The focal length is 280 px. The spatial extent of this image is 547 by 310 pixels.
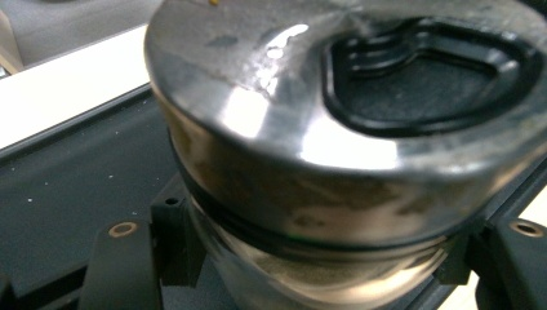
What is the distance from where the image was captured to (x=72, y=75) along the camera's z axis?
8.08 inches

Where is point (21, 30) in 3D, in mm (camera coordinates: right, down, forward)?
(-1243, -615, 1373)

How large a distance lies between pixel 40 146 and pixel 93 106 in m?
0.04

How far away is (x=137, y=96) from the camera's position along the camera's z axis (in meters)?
0.19

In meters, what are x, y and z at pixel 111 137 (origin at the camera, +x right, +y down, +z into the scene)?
(-0.102, -0.011, 0.175)

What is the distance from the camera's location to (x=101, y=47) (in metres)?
0.23

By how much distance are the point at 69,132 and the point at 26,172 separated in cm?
3.1

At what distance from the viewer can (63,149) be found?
17.0cm

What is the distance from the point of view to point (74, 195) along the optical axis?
0.15 m

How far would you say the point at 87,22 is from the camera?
1411mm

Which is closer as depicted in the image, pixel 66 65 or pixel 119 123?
pixel 119 123

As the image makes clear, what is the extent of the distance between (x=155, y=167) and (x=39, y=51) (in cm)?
158.7

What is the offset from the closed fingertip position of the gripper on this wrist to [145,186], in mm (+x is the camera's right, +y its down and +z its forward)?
(-81, 10, 41)

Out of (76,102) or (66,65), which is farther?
(66,65)

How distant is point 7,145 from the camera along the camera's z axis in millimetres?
170

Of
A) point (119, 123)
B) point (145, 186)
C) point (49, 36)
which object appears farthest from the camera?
point (49, 36)

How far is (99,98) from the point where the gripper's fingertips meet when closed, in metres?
0.16

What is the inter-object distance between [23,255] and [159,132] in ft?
0.29

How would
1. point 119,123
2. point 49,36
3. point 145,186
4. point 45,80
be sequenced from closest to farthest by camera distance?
point 145,186 → point 119,123 → point 45,80 → point 49,36

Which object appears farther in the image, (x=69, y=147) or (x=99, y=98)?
(x=99, y=98)

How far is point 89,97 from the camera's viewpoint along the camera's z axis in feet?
0.63

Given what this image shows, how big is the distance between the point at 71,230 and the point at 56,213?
0.01 metres

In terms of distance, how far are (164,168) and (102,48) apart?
13.6 centimetres

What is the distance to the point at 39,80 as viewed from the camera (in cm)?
20.2

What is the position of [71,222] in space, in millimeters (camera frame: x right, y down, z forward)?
(-105, 35, 144)
